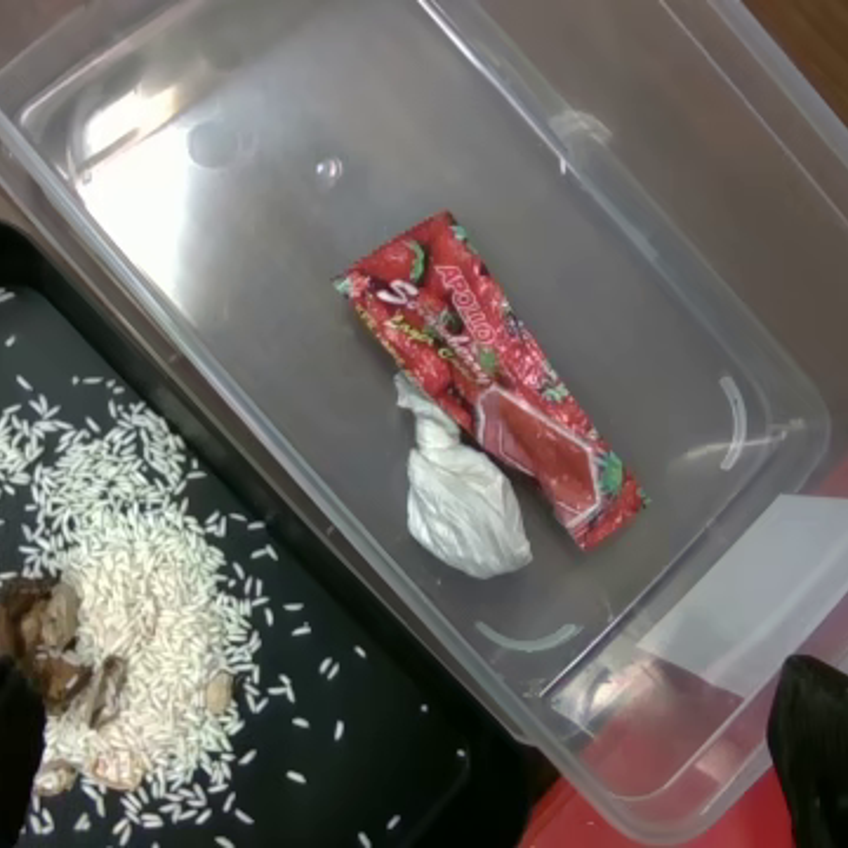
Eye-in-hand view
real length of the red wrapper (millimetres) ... 134
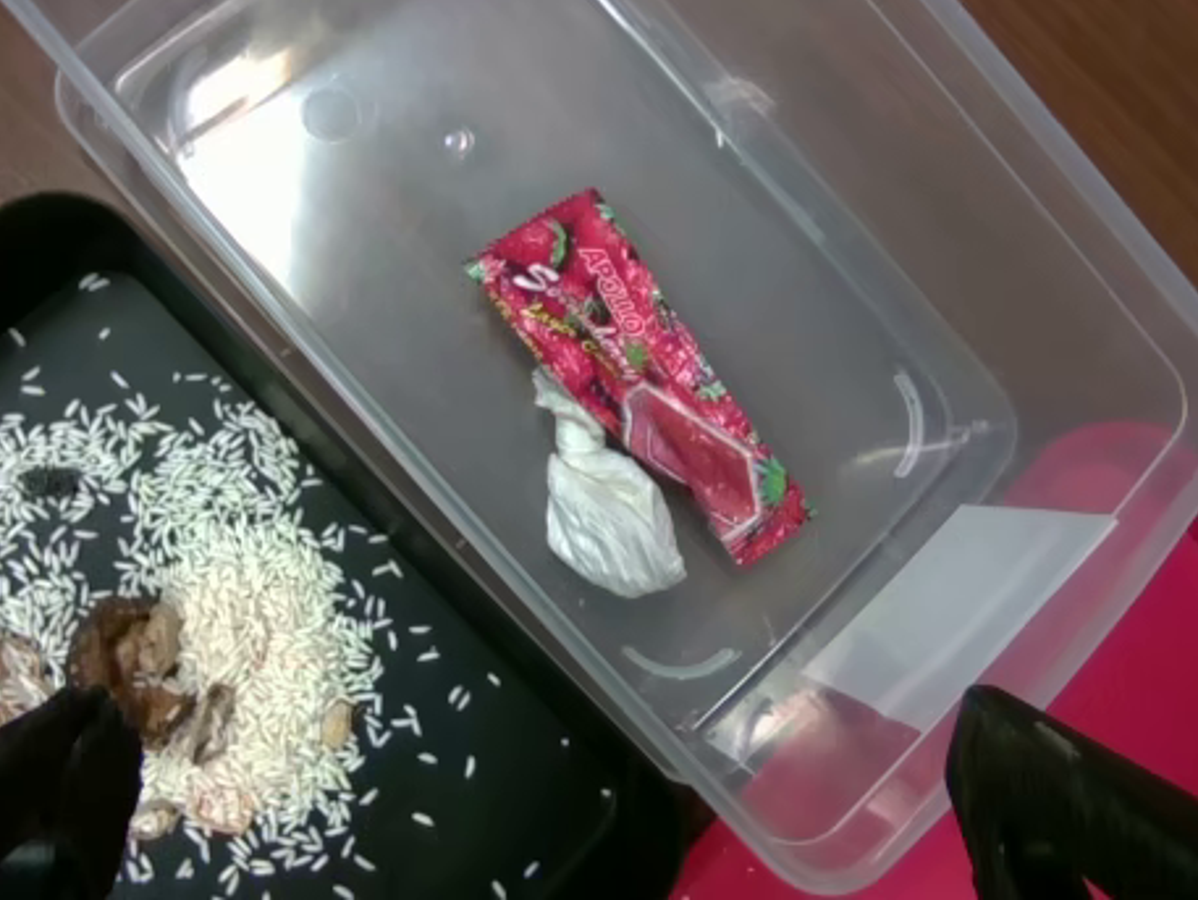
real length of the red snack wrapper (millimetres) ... 134
